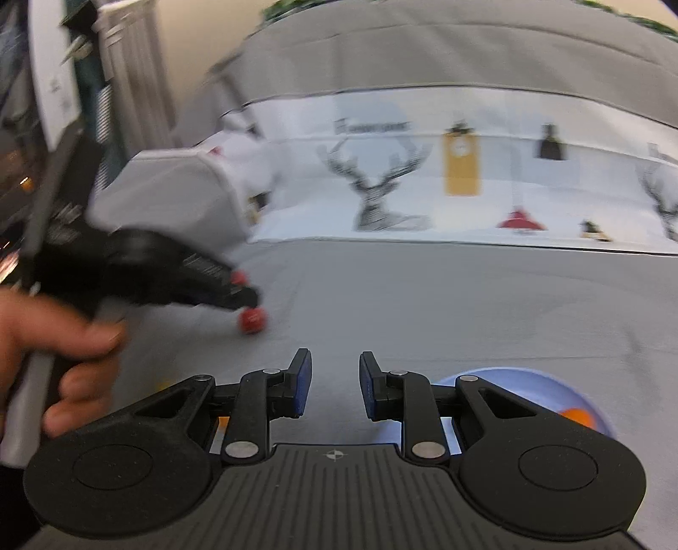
Does the point at column 321, row 419 or the point at column 374, row 132 sit farther from the camera? Answer: the point at column 374, row 132
Say whether the point at column 593, row 363 sits closer to the lens than the point at column 360, row 185 does. Answer: yes
Give an estimate of the distance between the point at column 352, row 107 and the point at column 321, row 419. Give it in inches. Answer: 20.0 inches
depth of the point at column 219, row 470
Give it in inches. Answer: 2.0 inches
Work out how far the point at column 154, row 374 is from the camera's viewpoint. Give it in inches. Answer: 12.2 inches
How far apart are the point at column 154, row 374 and the point at column 360, row 185 in real space, point to point, in inches? Answer: 17.7 inches
